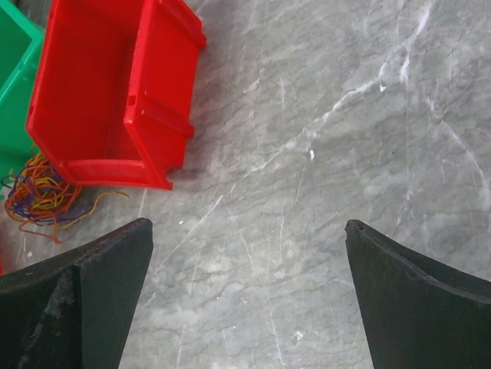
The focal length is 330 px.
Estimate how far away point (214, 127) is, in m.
0.301
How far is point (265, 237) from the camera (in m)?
0.264
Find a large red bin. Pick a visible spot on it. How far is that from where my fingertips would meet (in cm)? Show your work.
Where the fingertips would meet: at (247, 225), depth ≈ 14.9 cm
Large red bin: at (110, 130), depth ≈ 34.6 cm
Ahead = object depth - fingertip depth = 34.6 - 14.9 = 19.7 cm
Right of the fingertips ≈ -15.0 cm
Down from the fingertips ≈ -7.4 cm
Total distance = sqrt(ahead^2 + right^2 + down^2) = sqrt(19.7^2 + (-15.0)^2 + (-7.4)^2) = 25.8 cm
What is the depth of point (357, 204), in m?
0.242
